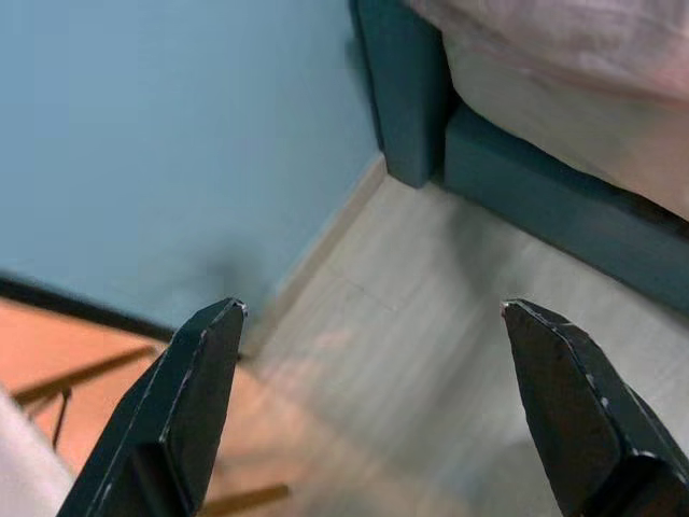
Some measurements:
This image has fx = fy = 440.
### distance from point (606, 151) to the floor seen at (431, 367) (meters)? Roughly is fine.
Approximately 0.43 meters

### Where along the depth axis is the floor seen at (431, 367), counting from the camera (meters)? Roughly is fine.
Approximately 0.74 meters

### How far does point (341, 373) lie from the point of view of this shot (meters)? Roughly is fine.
Approximately 0.76 meters

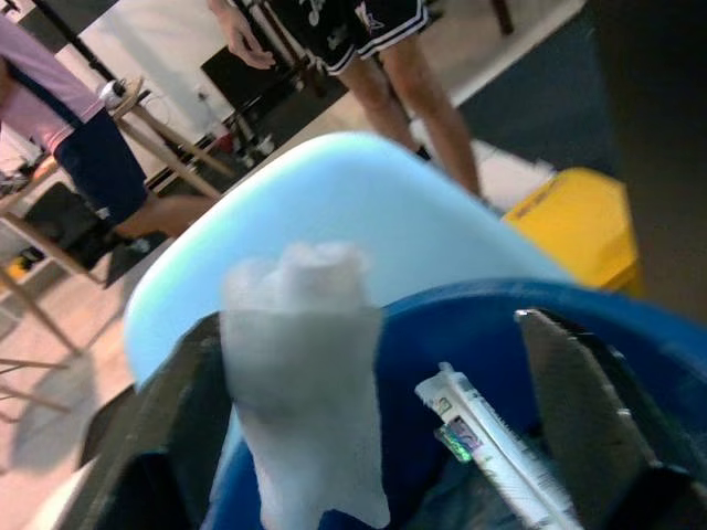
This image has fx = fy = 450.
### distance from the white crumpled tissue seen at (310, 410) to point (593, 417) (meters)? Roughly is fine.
Approximately 0.05 meters

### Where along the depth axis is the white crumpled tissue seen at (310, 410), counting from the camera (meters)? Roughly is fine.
Approximately 0.10 meters

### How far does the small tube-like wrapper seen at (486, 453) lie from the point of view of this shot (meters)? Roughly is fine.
Approximately 0.27 meters

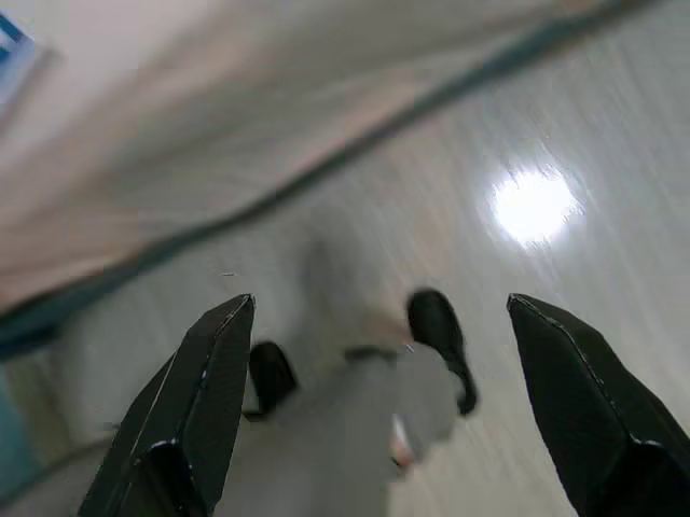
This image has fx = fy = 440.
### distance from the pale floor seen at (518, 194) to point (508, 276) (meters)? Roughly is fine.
Approximately 0.11 meters

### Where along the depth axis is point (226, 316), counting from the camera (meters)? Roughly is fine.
Approximately 0.10 meters

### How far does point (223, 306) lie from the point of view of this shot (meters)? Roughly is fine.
Approximately 0.11 meters

